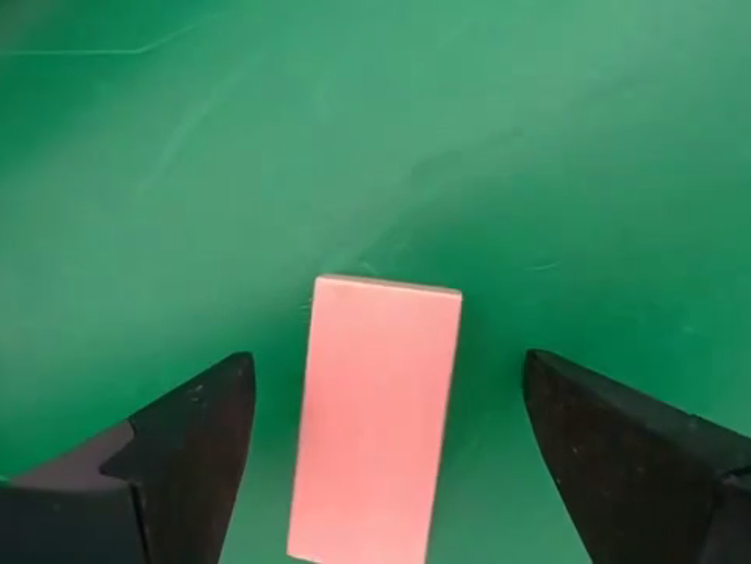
Moving 0.5 in along the pointing direction, do the gripper's fingertips undershoot the green tray at (119, 162)?
=> Yes
Taking the pink bar block at (384, 336) as the reference point, is the green tray at (119, 162) to the right or to the left in the picture?
=> Left
For the gripper to back away from the green tray at (119, 162), is the correct image-space direction up or down?
=> Down
The pink bar block at (384, 336) is the goal: which vertical direction on screen gets the green tray at (119, 162) there?
=> Down
